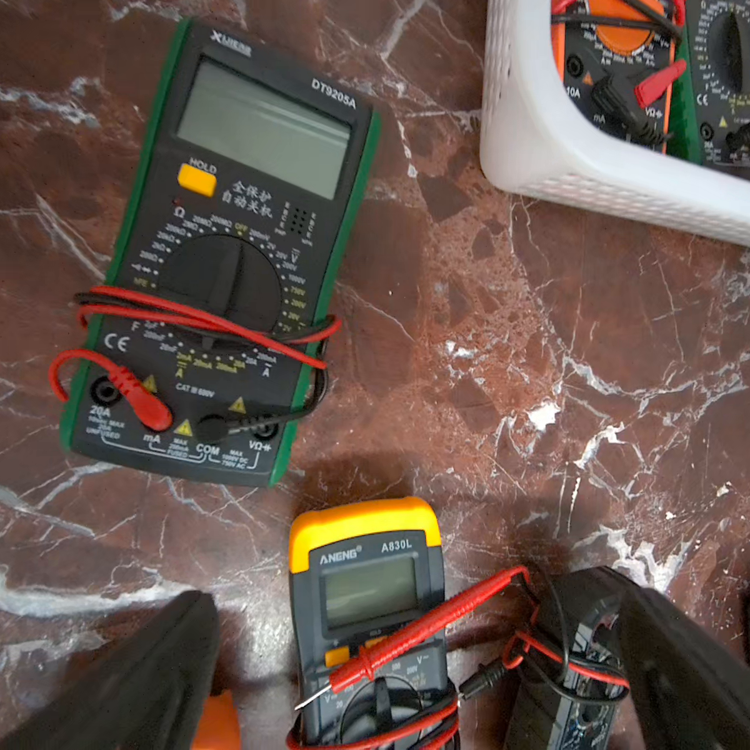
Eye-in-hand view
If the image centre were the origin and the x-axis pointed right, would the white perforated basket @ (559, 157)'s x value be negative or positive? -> positive
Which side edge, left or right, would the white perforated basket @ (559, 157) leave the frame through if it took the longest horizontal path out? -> left
